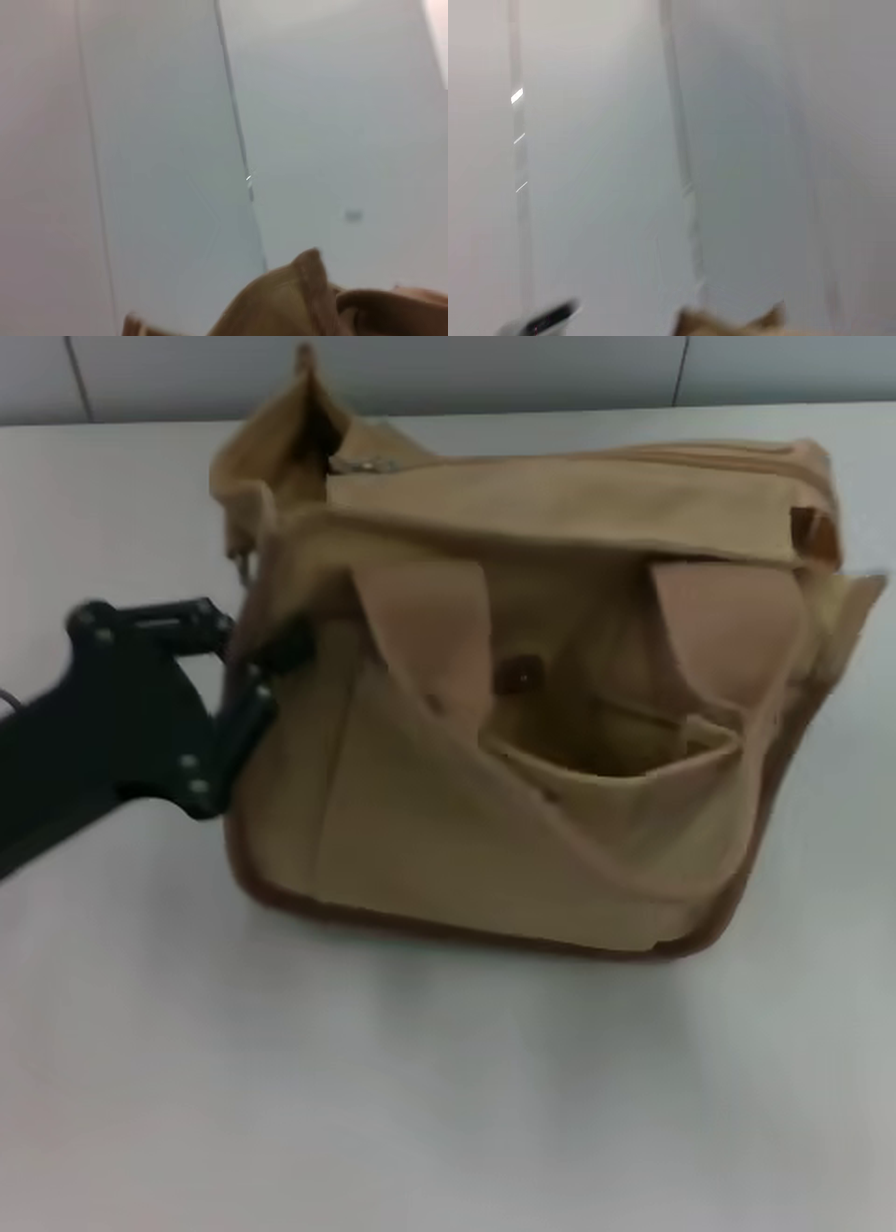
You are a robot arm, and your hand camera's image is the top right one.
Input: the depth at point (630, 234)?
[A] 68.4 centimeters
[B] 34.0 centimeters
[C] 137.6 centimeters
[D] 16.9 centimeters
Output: [A] 68.4 centimeters
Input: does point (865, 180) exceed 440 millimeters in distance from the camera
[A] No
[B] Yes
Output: [B] Yes
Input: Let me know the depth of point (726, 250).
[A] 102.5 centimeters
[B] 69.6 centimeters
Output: [B] 69.6 centimeters
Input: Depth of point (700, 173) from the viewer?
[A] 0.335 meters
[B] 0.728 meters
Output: [B] 0.728 meters
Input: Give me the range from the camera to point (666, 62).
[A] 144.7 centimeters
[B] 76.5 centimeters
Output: [B] 76.5 centimeters
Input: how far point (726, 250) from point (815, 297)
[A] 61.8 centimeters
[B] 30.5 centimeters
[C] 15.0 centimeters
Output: [C] 15.0 centimeters
